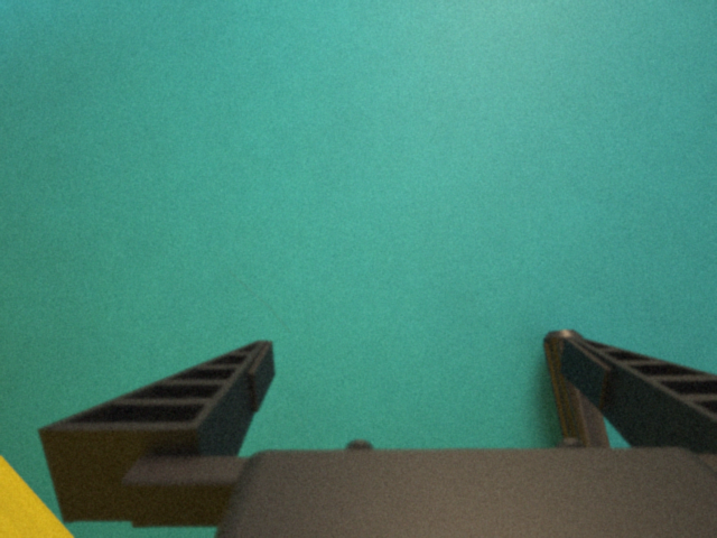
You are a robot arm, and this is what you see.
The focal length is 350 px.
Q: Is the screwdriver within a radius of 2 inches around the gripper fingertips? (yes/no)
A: No
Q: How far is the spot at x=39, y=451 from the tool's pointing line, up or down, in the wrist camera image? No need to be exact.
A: Down: 4 inches
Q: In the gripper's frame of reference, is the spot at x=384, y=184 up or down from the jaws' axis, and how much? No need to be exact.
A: Up: 2 inches
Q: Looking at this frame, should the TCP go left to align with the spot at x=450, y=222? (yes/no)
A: No
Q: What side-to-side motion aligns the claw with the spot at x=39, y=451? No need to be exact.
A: Left: 8 inches
